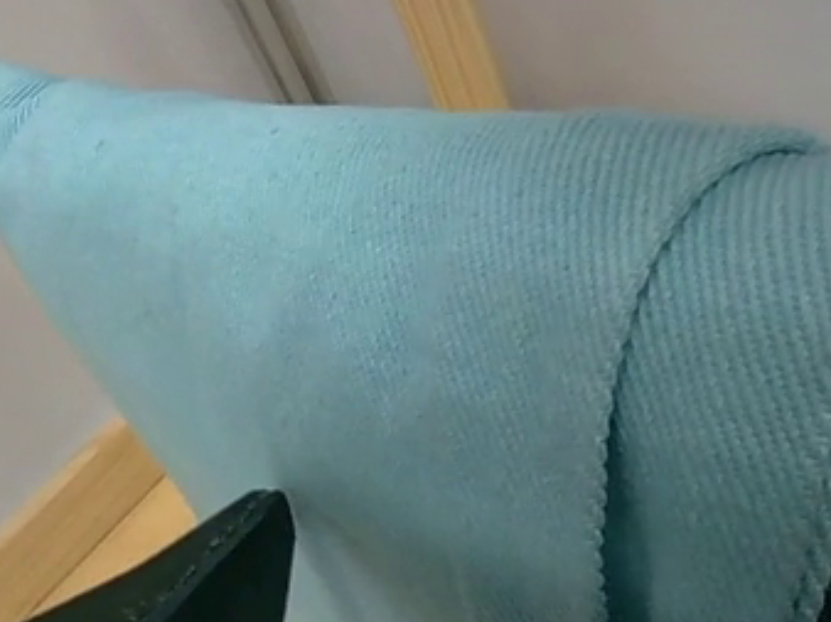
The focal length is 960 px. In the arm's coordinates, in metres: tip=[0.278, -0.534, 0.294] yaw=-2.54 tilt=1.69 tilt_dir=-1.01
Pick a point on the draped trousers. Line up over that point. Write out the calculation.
Draped trousers: at (490, 414)
Spot straight below the gripper: (480, 513)
Offset right in the picture: about 0.014 m
Offset up in the picture: about -0.019 m (measured parallel to the ground, though from here the point appears above the landing spot)
Picture right, in the arm's axes = (cos(yaw), sin(yaw)) = (cos(-2.54), sin(-2.54)) = (-0.824, -0.566)
Picture up, in the arm's axes = (-sin(yaw), cos(yaw)) = (0.566, -0.824)
Move = offset right * picture right + offset up * picture up = 0.014 * (-0.824, -0.566) + (-0.019) * (0.566, -0.824) = (-0.022, 0.008) m
Target = tip + move = (0.278, -0.534) + (-0.022, 0.008) = (0.256, -0.526) m
Distance to move = sqrt((-0.022)^2 + 0.008^2) = 0.023 m
Lined up to begin with (within 0.02 m)? 0.023 >= 0.02, so no
